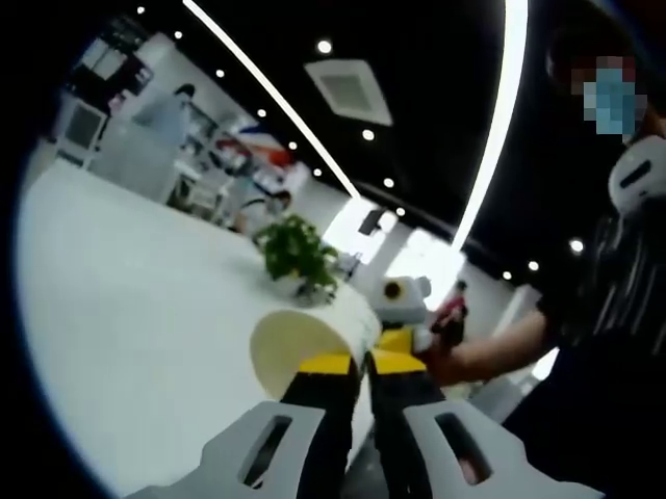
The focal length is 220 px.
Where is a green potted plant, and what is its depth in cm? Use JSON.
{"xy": [297, 255], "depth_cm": 76.6}
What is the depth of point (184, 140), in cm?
300.6
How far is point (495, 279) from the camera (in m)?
4.757
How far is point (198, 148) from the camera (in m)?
3.374
